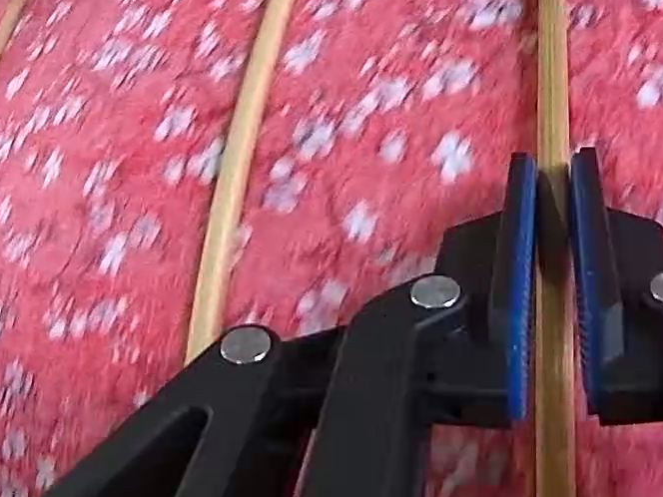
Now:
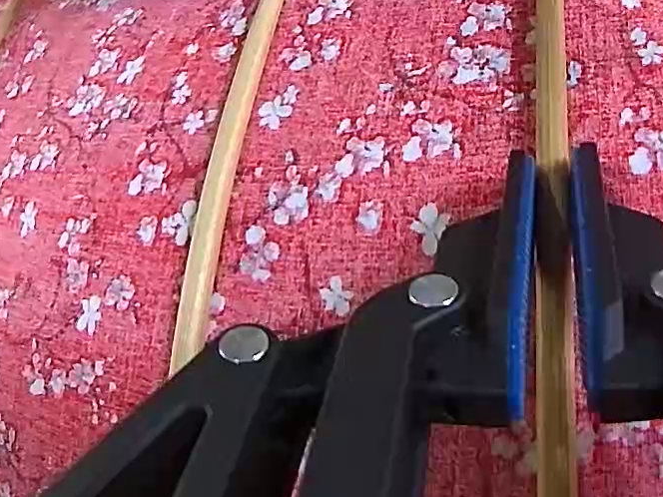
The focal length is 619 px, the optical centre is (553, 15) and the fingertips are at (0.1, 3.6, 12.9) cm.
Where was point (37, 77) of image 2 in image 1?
[61, 36]
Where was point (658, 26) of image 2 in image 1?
out of view
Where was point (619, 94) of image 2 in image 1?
[627, 34]
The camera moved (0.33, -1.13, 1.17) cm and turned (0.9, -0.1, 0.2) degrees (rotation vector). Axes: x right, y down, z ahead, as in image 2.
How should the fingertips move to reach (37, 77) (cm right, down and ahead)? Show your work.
In image 1: (61, 36)
Lens distortion: too large to triangulate
Estimated depth ≈ 16.3 cm
Right of the camera ≈ -18.6 cm
Down from the camera ≈ 2.2 cm
Offset = (right, down, depth) - fingertips = (-18.6, 2.2, 16.3) - (0.1, 3.6, 12.9) = (-18.7, -1.4, 3.4) cm
If I closed now, would that point be between the fingertips? no
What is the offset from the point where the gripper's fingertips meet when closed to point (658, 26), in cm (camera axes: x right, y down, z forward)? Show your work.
In image 1: out of view, so can't triangulate
Estimated depth ≈ 15.2 cm
Right of the camera = (x - centre x) * depth / focal length = (658 - 553) * 15.2 / 619 = 2.6 cm
Down from the camera = (y - centre y) * depth / focal length = (26 - 15) * 15.2 / 619 = 0.3 cm
Offset = (right, down, depth) - fingertips = (2.6, 0.3, 15.2) - (0.1, 3.6, 12.9) = (2.5, -3.3, 2.3) cm
If I closed now, would that point be between the fingertips? no
